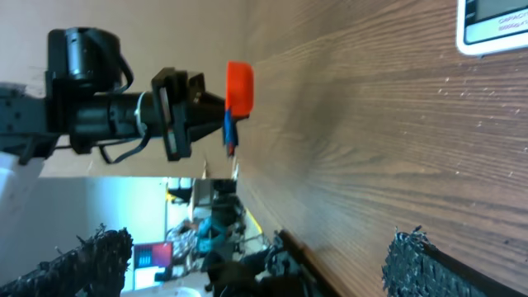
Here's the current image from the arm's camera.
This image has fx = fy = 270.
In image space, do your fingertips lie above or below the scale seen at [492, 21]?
In the 2D image, the fingertips are below the scale seen at [492, 21].
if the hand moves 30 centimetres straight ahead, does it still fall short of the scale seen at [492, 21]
No.
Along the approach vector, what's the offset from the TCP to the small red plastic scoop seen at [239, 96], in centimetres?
About 22.0 centimetres along the axis.
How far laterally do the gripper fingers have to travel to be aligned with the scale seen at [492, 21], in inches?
6.3 inches right to line up with the scale seen at [492, 21].
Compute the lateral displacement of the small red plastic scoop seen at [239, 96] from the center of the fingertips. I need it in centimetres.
Roughly 2.6 centimetres left for the small red plastic scoop seen at [239, 96].
